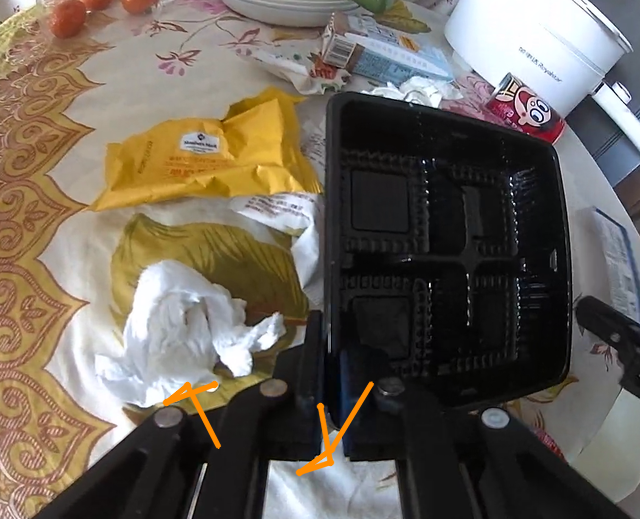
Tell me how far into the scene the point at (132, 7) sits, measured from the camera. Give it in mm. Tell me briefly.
Roughly 228 mm from the viewpoint.
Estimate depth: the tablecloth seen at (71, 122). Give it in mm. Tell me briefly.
I'd estimate 173 mm.
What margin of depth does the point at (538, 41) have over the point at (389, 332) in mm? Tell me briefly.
Around 114 mm deeper.
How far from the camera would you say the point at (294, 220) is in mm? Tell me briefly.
The depth is 167 mm.
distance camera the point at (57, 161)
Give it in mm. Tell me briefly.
Depth: 160 mm.
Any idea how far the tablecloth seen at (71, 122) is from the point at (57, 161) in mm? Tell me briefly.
That's roughly 36 mm.
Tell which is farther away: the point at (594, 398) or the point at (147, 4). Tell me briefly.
The point at (147, 4), by depth.
